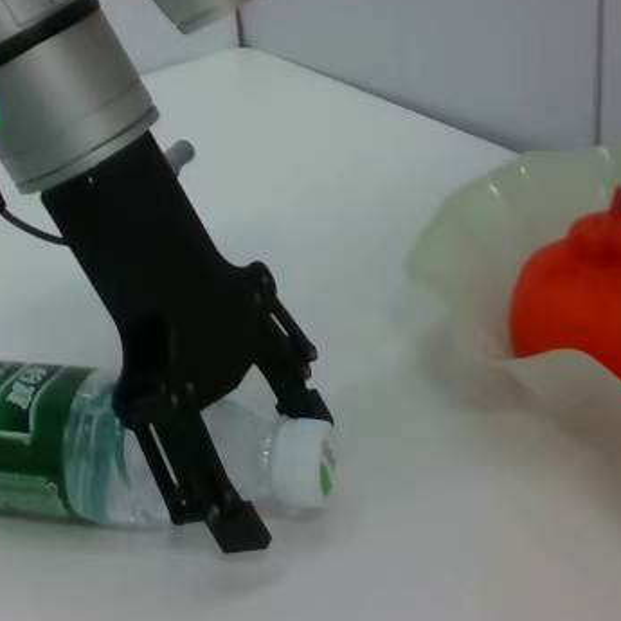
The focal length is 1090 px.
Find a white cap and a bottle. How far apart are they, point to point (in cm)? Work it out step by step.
White cap: pixel (299, 452), depth ≈ 40.6 cm
Bottle: pixel (8, 438), depth ≈ 42.1 cm
Difference across the image ≈ 11.1 cm
Depth difference = 42.1 − 40.6 = 1.5 cm
Straight-line distance = √(difference across the image² + depth difference²) = √(11.1² + 1.5²) = 11.2 cm
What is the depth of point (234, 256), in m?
0.635
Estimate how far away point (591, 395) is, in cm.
42.0
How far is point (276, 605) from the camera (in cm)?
39.4
